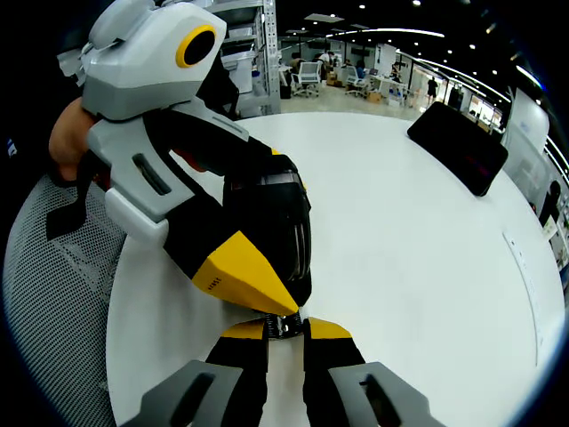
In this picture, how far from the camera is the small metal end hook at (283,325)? Close to 11cm.
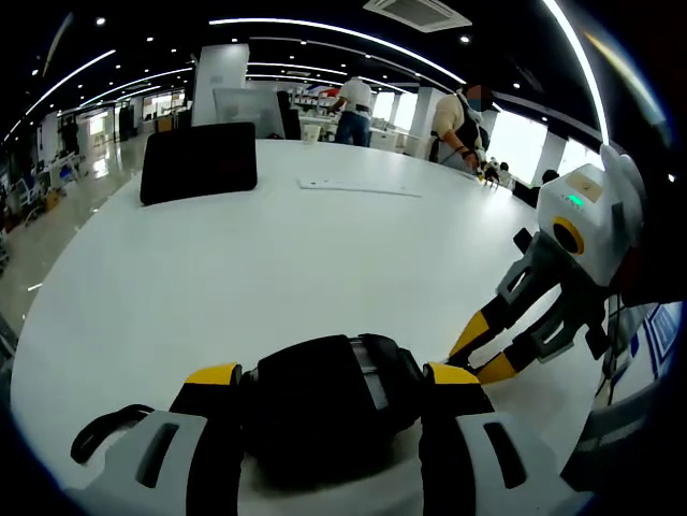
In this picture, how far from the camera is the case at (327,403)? Close to 6cm.
